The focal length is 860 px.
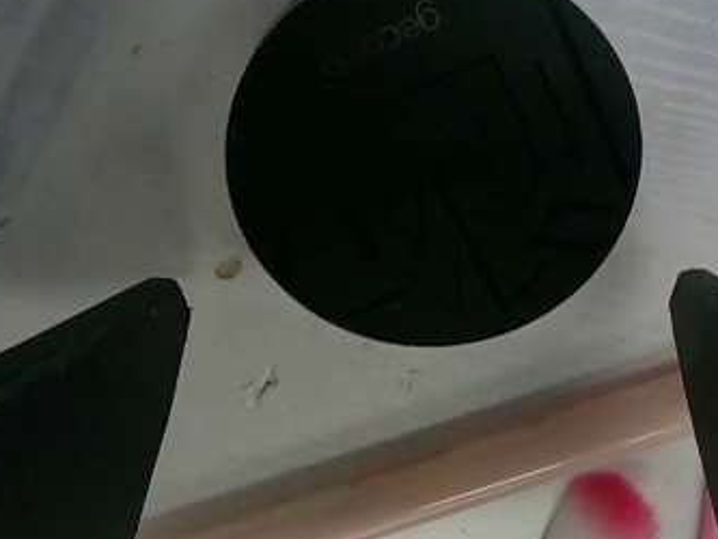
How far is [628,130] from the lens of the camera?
0.12m

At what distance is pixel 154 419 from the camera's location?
0.14 metres

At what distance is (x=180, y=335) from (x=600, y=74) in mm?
84

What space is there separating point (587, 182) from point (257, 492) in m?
0.10

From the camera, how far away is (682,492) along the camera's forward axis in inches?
7.33

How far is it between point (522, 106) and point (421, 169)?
0.057 feet

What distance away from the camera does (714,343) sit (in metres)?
0.12

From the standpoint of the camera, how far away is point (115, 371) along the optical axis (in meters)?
0.13

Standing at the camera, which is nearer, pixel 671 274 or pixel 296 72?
pixel 296 72

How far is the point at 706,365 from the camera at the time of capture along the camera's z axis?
0.13 metres

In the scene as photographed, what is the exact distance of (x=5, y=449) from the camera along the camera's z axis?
98 millimetres

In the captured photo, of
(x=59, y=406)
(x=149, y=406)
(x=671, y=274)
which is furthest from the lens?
(x=671, y=274)

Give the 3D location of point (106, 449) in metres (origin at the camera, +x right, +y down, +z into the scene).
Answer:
(-0.034, 0.024, 0.124)

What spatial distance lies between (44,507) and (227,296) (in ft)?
0.21

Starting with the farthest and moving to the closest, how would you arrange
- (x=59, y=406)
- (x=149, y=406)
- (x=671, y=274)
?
1. (x=671, y=274)
2. (x=149, y=406)
3. (x=59, y=406)

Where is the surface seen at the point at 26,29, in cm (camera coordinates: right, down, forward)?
(-4.3, -3.2, 11.4)

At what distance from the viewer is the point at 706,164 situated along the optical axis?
0.15 meters

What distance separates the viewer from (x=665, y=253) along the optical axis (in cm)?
15.9

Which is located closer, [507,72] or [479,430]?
[507,72]

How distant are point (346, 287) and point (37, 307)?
2.61 inches

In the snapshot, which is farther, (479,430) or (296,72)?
(479,430)

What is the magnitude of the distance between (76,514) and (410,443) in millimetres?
81

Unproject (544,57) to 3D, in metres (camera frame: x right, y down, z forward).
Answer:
(0.026, -0.030, 0.116)
